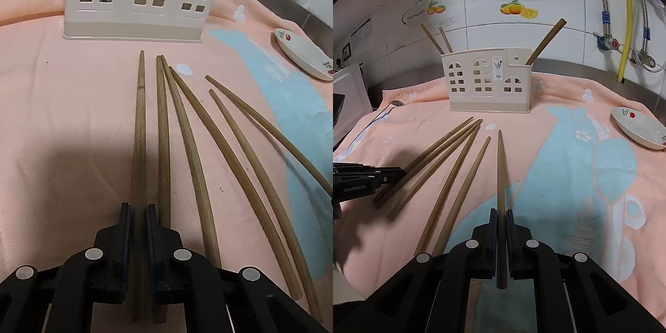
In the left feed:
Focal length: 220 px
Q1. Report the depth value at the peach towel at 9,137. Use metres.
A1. 0.127 metres

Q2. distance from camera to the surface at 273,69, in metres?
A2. 0.314 metres

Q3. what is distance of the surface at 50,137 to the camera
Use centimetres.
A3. 13.7 centimetres

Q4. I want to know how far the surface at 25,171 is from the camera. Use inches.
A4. 4.7 inches

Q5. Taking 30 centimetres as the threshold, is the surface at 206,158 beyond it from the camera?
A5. No

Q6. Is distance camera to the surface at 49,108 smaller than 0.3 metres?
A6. Yes

